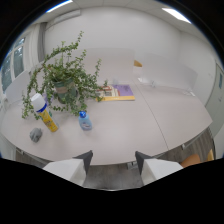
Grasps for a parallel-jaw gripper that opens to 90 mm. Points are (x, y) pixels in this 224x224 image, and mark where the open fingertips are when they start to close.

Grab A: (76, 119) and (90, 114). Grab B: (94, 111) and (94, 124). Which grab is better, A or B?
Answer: A

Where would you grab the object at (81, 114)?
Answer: [[74, 119], [93, 116]]

